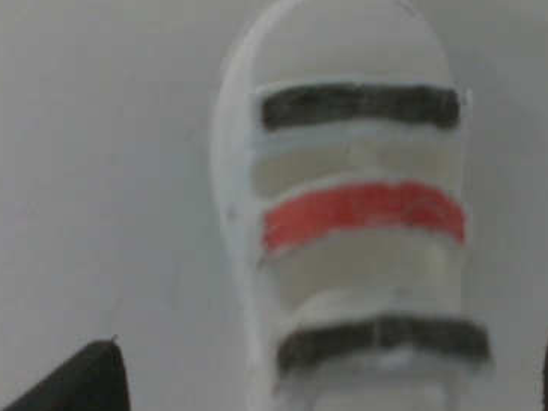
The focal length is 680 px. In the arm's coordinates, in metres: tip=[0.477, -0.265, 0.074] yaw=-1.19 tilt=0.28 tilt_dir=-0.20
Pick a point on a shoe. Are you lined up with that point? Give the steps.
Shoe: pixel (354, 223)
Going straight down, the gripper lands at: (331, 348)
Offset right in the image ~ 0.007 m
Offset up in the image ~ 0.023 m
Image right, in the arm's axes = (cos(yaw), sin(yaw)) = (cos(-1.19), sin(-1.19)) = (0.372, -0.928)
Image up, in the arm's axes = (-sin(yaw), cos(yaw)) = (0.928, 0.372)
Move = offset right * image right + offset up * image up = 0.007 * (0.372, -0.928) + 0.023 * (0.928, 0.372) = (0.024, 0.002) m
Target = tip + move = (0.477, -0.265) + (0.024, 0.002) = (0.501, -0.263) m
Distance to move = sqrt(0.024**2 + 0.002**2) = 0.024 m
Lined up (within 0.02 m)? 0.024 >= 0.02, so no
